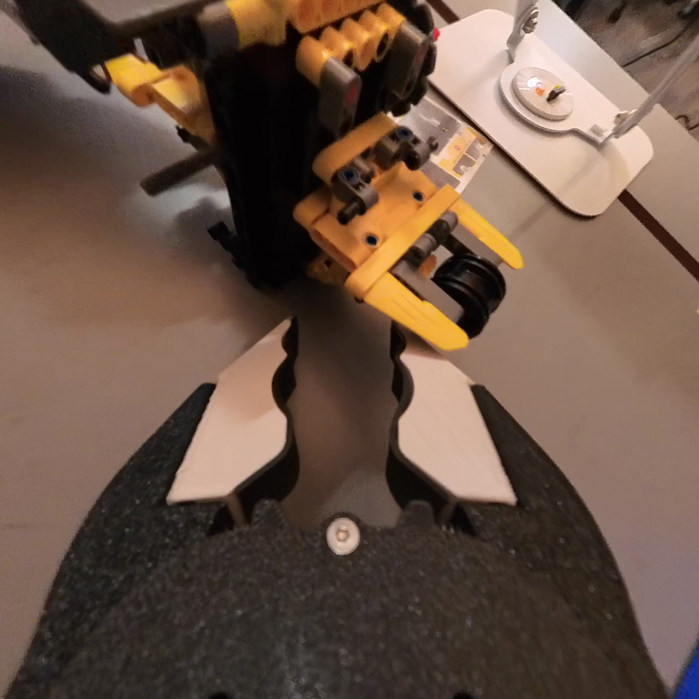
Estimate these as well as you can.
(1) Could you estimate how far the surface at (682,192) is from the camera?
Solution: 0.285 m.
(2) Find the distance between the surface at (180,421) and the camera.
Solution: 0.079 m.
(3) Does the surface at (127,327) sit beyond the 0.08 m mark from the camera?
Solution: Yes.
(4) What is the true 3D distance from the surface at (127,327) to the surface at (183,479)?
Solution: 0.121 m.
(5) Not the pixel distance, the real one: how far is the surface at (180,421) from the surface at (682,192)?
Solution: 0.456 m.
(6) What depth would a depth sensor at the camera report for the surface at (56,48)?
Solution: 0.097 m.
